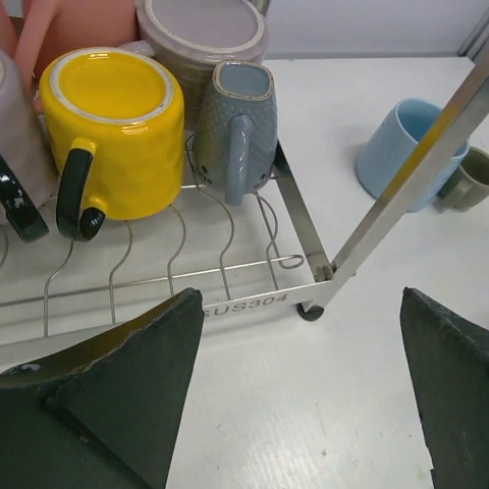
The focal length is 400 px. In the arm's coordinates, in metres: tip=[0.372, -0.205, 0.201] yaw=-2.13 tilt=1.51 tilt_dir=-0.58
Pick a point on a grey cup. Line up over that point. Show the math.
Grey cup: pixel (478, 177)
Going straight down, the gripper lands at: (223, 412)
Error right in the image: about 0.269 m
Error up in the image: about 0.288 m
Image right, in the arm's axes = (cos(yaw), sin(yaw)) = (cos(-2.13), sin(-2.13)) = (-0.531, -0.848)
Image up, in the arm's axes = (-sin(yaw), cos(yaw)) = (0.848, -0.531)
Move = error right * image right + error up * image up = 0.269 * (-0.531, -0.848) + 0.288 * (0.848, -0.531) = (0.101, -0.381) m
Target = tip + move = (0.372, -0.205) + (0.101, -0.381) = (0.473, -0.586) m
Distance to move = sqrt(0.101^2 + (-0.381)^2) = 0.394 m
Lined up already (within 0.02 m)? 0.394 >= 0.02, so no
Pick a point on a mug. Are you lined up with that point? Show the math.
Mug: pixel (111, 101)
Going straight down, the gripper lands at: (223, 412)
Error right in the image: about -0.108 m
Error up in the image: about 0.138 m
Image right, in the arm's axes = (cos(yaw), sin(yaw)) = (cos(-2.13), sin(-2.13)) = (-0.531, -0.848)
Image up, in the arm's axes = (-sin(yaw), cos(yaw)) = (0.848, -0.531)
Move = error right * image right + error up * image up = -0.108 * (-0.531, -0.848) + 0.138 * (0.848, -0.531) = (0.174, 0.018) m
Target = tip + move = (0.372, -0.205) + (0.174, 0.018) = (0.546, -0.187) m
Distance to move = sqrt(0.174^2 + 0.018^2) = 0.175 m
Lined up (within 0.02 m)? 0.175 >= 0.02, so no
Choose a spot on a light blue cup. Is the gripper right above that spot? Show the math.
Light blue cup: pixel (389, 147)
Going straight down, the gripper lands at: (223, 412)
Error right in the image: about 0.130 m
Error up in the image: about 0.260 m
Image right, in the arm's axes = (cos(yaw), sin(yaw)) = (cos(-2.13), sin(-2.13)) = (-0.531, -0.848)
Image up, in the arm's axes = (-sin(yaw), cos(yaw)) = (0.848, -0.531)
Move = error right * image right + error up * image up = 0.130 * (-0.531, -0.848) + 0.260 * (0.848, -0.531) = (0.151, -0.248) m
Target = tip + move = (0.372, -0.205) + (0.151, -0.248) = (0.523, -0.453) m
Distance to move = sqrt(0.151^2 + (-0.248)^2) = 0.290 m
Lined up (within 0.02 m)? 0.290 >= 0.02, so no
